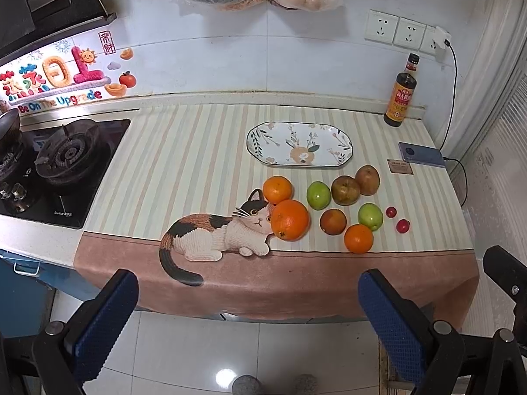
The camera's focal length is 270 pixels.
Length of the plate (longest side)? Roughly is fine. Answer: 278 millimetres
Checking: how far is the gas stove near (48, 180) from the phone near (413, 153)? Roughly is fine. Answer: 1099 millimetres
